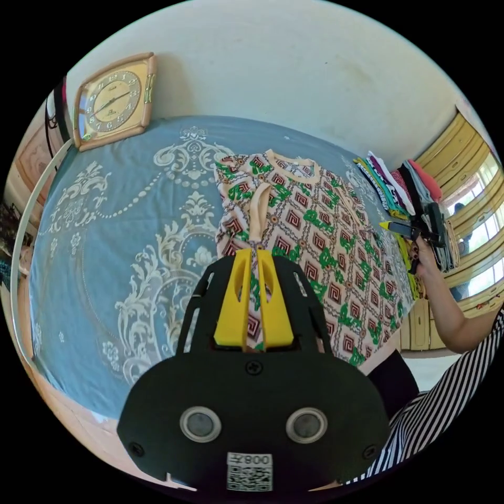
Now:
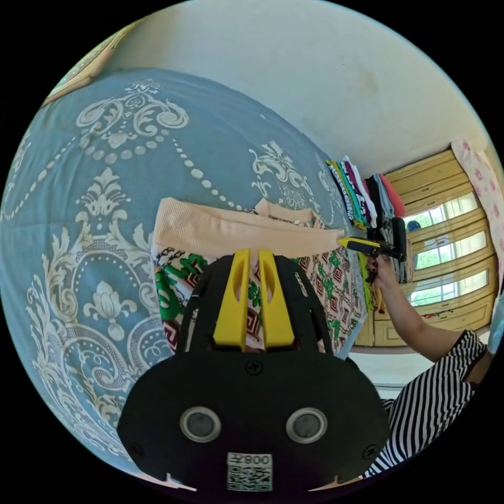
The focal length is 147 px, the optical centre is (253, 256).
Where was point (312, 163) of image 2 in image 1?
[338, 165]
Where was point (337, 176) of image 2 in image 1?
[366, 172]
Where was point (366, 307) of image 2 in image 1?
[412, 294]
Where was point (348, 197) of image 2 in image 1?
[380, 189]
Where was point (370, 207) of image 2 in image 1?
[401, 194]
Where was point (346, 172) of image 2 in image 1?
[373, 167]
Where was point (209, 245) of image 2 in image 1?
[262, 228]
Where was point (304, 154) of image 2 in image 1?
[329, 160]
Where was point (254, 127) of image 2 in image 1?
[282, 150]
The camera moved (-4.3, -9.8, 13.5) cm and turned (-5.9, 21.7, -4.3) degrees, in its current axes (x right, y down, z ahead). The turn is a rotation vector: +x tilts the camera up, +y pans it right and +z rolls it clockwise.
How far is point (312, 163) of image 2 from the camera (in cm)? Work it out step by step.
In image 1: (338, 165)
Lens distortion: too large to triangulate
Depth by eye ≈ 64.0 cm
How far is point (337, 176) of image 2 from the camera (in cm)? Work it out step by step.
In image 1: (366, 172)
Lens distortion: too large to triangulate
Depth by eye ≈ 80.3 cm
